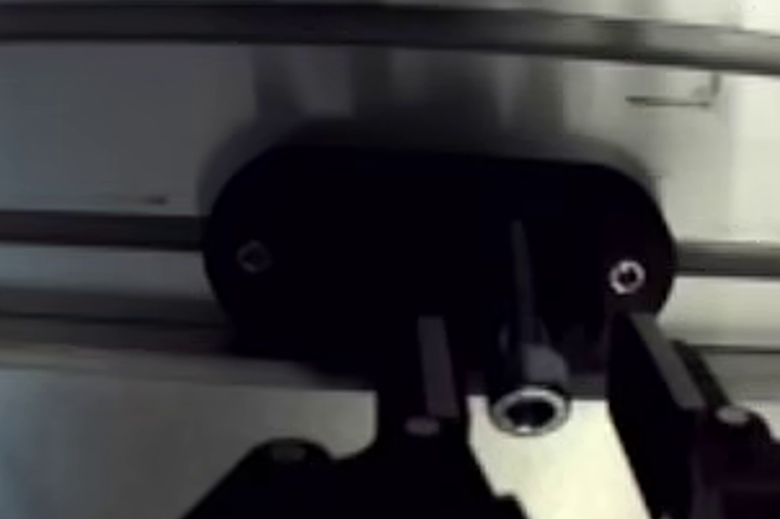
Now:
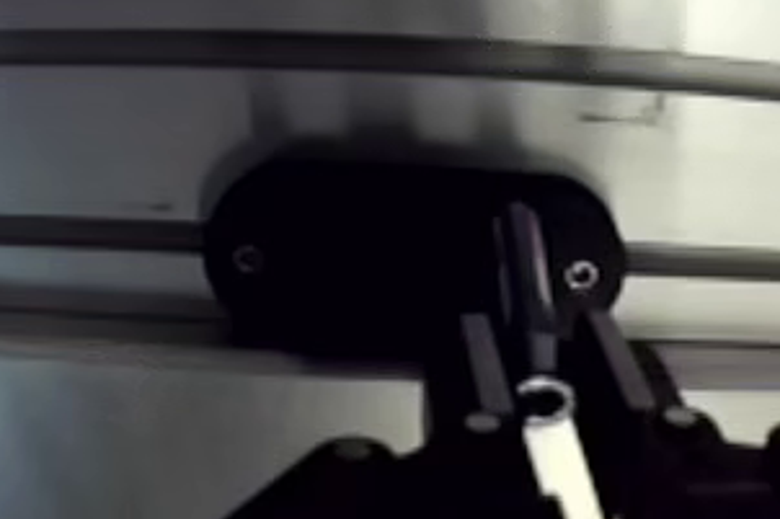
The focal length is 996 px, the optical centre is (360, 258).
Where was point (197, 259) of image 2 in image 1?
[197, 258]
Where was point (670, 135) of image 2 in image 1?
[724, 120]
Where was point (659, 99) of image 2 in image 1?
[715, 80]
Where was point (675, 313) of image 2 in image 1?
[725, 317]
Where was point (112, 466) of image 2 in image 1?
[107, 483]
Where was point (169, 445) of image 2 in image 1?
[169, 461]
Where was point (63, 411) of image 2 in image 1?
[52, 425]
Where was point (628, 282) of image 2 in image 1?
[677, 284]
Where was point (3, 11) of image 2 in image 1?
out of view
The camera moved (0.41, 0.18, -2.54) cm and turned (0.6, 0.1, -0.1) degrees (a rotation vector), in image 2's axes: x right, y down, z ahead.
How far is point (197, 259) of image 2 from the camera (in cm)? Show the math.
Same point in image 1: (197, 258)
Lens distortion: small
With the camera's turn undone = (197, 258) rotated by (-0.6, -0.1, 0.1) degrees = (195, 268)
Parallax in y = 268 − 259 = 9 px, too small to triangulate
Estimated depth ≈ 25.5 cm
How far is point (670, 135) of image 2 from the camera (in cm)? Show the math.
Same point in image 1: (724, 120)
Lens distortion: too large to triangulate
Estimated depth ≈ 23.3 cm
